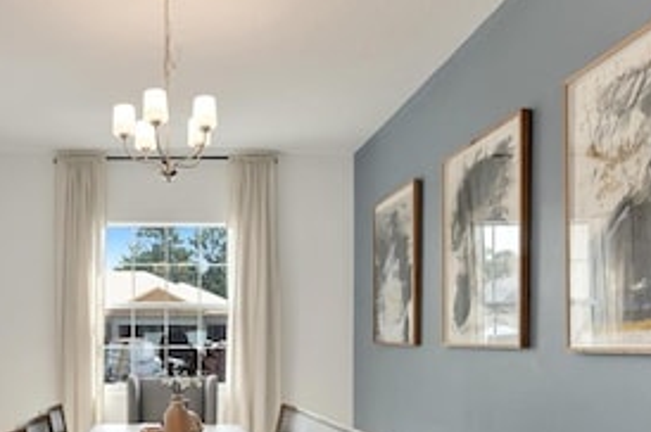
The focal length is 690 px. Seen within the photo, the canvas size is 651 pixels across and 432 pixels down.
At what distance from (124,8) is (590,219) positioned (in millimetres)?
2033

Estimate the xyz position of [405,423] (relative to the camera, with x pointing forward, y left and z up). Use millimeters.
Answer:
(4425, -475, -1310)

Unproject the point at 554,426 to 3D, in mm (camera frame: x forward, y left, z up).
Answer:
(2774, -829, -801)

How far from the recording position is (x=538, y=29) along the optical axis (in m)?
3.12

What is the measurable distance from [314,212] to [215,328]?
4.09 feet

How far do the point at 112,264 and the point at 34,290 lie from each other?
695mm

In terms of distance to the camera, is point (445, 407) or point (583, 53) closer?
point (583, 53)

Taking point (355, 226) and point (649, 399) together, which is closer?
point (649, 399)

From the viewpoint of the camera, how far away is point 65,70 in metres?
3.71

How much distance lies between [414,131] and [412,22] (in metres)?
1.11

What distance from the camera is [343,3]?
10.7ft

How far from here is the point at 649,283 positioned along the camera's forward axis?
228cm

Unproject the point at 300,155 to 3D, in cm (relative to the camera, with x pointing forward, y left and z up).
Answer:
(580, 24, 47)

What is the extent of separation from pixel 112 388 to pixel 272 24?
10.7ft

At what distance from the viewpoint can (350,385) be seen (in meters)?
5.61

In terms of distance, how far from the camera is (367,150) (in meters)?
5.58

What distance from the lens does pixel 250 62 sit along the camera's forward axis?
383 centimetres

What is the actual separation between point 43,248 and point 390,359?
2771 millimetres

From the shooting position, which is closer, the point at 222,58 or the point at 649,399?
the point at 649,399

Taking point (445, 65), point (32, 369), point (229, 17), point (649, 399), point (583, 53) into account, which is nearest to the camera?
point (649, 399)

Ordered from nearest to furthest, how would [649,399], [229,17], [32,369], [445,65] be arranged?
[649,399] → [229,17] → [445,65] → [32,369]

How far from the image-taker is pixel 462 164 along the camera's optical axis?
373 cm

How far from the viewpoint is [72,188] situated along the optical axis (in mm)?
5201
